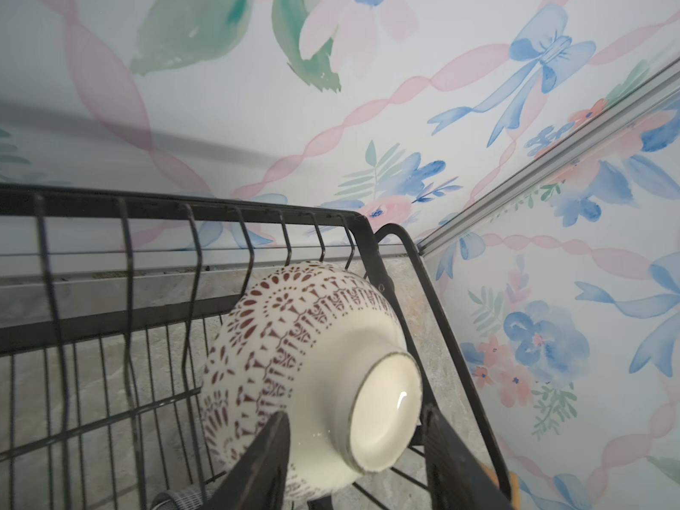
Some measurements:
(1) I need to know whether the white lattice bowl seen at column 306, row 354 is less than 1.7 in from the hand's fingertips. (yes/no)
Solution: Yes.
